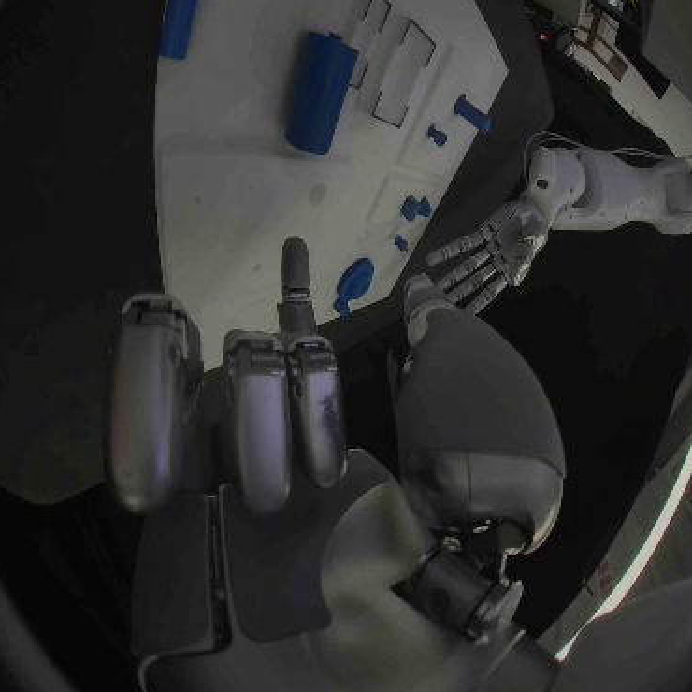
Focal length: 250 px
In this image, the depth of the spot at 305,223 is roughly 212 mm.
Measured in 3D, the distance from the spot at 260,53 to the spot at 238,141 is 47 mm.
In camera coordinates, the spot at 260,53 has a depth of 98 mm.
The camera sees the spot at 163,128 at a depth of 95 mm.
As the crow flies, the spot at 129,264 to the spot at 163,128 is 87 mm.
Seen from the camera, the spot at 313,66 lies at a depth of 104 mm.
Going straight from the spot at 331,86 to the spot at 305,223 covers 108 mm.
